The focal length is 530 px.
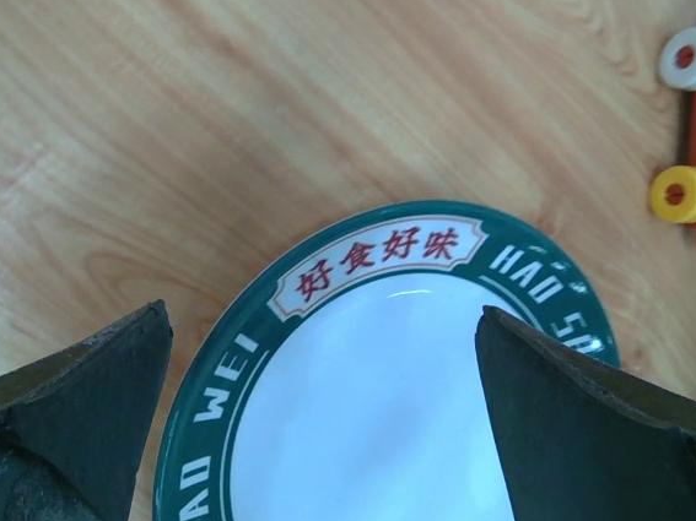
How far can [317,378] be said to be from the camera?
197 millimetres

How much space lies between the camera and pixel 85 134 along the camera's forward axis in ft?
0.538

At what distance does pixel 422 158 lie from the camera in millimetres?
214

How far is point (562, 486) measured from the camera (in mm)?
98

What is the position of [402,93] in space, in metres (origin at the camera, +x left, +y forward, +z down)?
(-0.021, 0.208, -0.065)

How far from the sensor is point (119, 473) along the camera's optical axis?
0.366ft

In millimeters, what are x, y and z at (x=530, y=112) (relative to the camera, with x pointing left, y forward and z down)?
(-80, 234, -65)

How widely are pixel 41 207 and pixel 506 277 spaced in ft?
0.564

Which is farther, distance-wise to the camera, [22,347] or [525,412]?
[22,347]

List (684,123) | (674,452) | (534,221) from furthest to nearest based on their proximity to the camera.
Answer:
1. (684,123)
2. (534,221)
3. (674,452)

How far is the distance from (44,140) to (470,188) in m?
0.159

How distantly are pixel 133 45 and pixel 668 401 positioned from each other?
0.172 m

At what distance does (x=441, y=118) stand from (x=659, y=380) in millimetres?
187

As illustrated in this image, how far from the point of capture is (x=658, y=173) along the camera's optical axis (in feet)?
0.882

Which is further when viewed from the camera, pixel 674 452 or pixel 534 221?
pixel 534 221

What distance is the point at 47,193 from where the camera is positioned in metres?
0.161

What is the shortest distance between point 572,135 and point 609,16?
0.059 metres

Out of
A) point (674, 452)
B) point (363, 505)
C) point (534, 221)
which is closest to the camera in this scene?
point (674, 452)

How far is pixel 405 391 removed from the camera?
21.4cm

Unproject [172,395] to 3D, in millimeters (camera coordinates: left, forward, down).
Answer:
(61, 182, 47)

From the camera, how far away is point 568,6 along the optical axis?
0.777ft

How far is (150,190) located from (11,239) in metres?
0.044

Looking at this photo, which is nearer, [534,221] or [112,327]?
[112,327]
